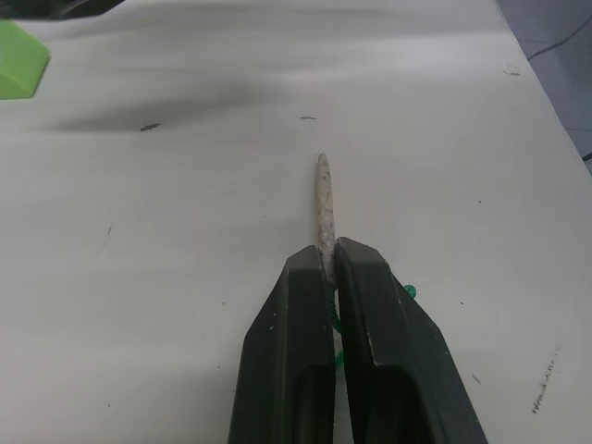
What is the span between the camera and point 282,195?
0.12m

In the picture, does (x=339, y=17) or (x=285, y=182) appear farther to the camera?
(x=339, y=17)

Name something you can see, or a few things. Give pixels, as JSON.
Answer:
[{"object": "lace", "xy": [323, 206]}]

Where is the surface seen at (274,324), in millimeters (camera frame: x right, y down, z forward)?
(-4, 19, 66)

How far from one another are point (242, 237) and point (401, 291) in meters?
0.06

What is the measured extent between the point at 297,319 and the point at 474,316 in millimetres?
66

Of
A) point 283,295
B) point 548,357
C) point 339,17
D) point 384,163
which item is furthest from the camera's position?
point 339,17

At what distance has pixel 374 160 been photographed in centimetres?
13.3

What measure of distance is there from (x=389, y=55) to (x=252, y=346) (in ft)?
0.51

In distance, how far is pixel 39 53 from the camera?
164 millimetres

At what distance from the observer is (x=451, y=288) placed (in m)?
0.11

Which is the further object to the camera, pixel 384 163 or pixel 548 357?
pixel 384 163

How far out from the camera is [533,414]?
0.300 ft

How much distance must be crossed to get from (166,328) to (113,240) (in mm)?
38

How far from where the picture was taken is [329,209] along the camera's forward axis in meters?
0.12

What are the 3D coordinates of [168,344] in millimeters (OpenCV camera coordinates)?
(-35, 33, 98)

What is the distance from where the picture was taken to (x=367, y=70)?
165 millimetres

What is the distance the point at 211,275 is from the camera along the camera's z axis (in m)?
0.11
